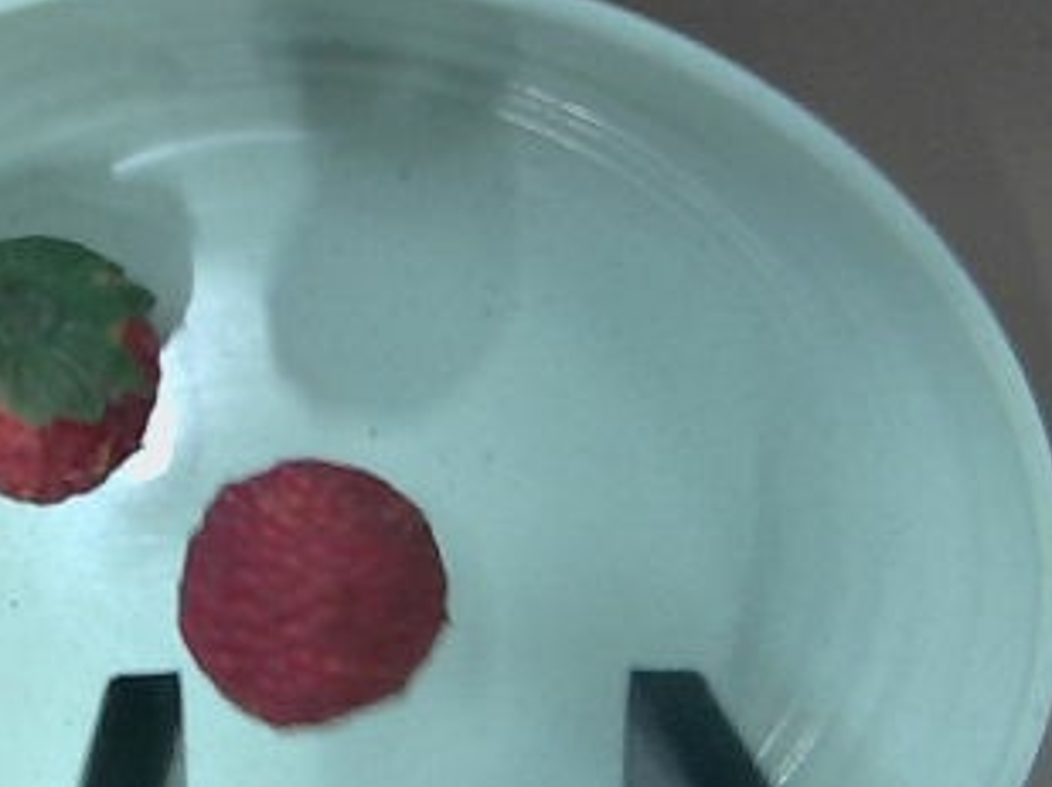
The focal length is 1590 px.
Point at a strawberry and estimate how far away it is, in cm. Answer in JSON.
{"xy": [311, 591], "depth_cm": 18.9}
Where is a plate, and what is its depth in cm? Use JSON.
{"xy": [485, 243], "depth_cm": 19.7}
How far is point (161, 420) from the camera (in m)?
0.215
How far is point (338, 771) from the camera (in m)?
0.245
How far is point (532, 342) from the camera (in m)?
0.205
